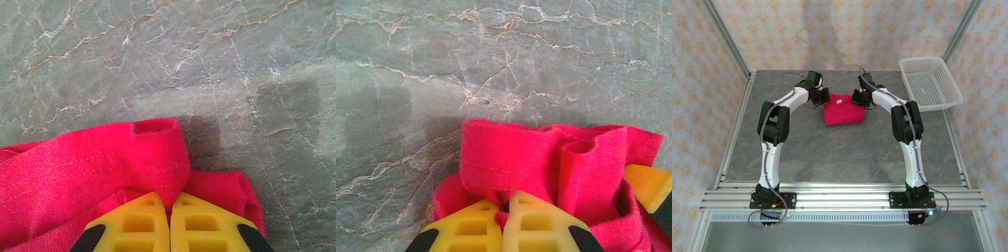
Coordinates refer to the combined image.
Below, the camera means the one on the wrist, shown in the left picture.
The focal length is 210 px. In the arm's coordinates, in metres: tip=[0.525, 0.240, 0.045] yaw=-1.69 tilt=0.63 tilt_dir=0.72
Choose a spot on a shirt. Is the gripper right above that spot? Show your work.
Shirt: at (105, 163)
Going straight down, the gripper lands at: (187, 188)
Offset right in the picture ≈ -0.026 m
Offset up in the picture ≈ 0.018 m
Picture right, in the arm's axes = (cos(yaw), sin(yaw)) = (cos(-1.69), sin(-1.69)) = (-0.119, -0.993)
Picture up, in the arm's axes = (-sin(yaw), cos(yaw)) = (0.993, -0.119)
Move = offset right × picture right + offset up × picture up = -0.026 × (-0.119, -0.993) + 0.018 × (0.993, -0.119) = (0.021, 0.024) m
New position = tip + move = (0.525, 0.240) + (0.021, 0.024) = (0.546, 0.264) m
Distance to move = √(0.021² + 0.024²) = 0.032 m
Lined up (within 0.02 m)? 0.032 ≥ 0.02, so no
